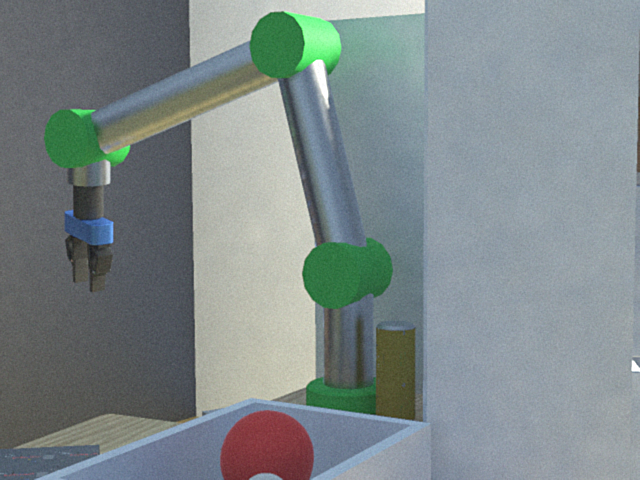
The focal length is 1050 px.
measured depth of the can near (395,369) (m): 1.4
the point at (497,479) depth from viewpoint (m): 1.0
direct distance the can near (395,369)–the point at (284,350) (m): 3.2
